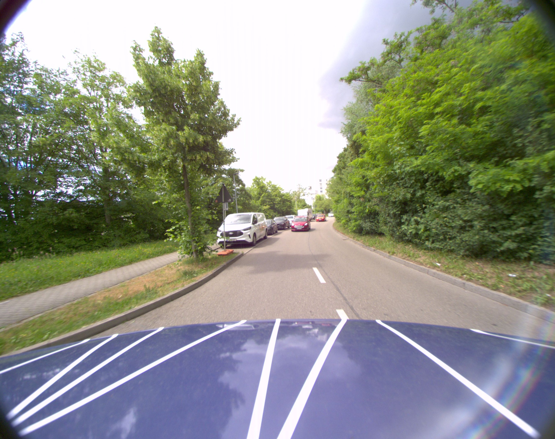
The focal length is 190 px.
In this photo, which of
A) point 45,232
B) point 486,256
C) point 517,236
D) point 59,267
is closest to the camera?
point 517,236

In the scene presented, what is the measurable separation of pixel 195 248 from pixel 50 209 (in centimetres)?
1063

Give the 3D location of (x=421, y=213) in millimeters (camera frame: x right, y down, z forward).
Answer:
(4293, -234, 5850)

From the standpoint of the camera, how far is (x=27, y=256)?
9.75 meters

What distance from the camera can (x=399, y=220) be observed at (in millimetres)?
7205

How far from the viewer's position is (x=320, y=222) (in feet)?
122

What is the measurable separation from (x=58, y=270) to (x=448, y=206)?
11728 mm

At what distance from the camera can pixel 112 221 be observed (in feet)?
43.5

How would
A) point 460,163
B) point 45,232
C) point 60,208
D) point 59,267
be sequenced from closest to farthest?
point 460,163, point 59,267, point 45,232, point 60,208

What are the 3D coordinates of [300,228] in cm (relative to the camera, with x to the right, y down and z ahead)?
(236, 73, 2092)

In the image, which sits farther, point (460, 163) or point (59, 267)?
point (59, 267)

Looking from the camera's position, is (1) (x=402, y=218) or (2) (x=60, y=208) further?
(2) (x=60, y=208)

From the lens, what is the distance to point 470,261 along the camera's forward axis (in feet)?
14.6

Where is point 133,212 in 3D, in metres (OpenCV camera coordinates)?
(-11.34, -0.71, 15.24)

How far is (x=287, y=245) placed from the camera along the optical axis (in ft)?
38.6

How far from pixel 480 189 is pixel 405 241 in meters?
3.57

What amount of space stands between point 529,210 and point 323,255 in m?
6.07

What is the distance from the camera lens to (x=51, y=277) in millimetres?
5305

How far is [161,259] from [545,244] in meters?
11.5

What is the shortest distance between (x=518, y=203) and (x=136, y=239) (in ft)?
56.0

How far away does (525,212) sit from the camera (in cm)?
358

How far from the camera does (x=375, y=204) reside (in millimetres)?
9154
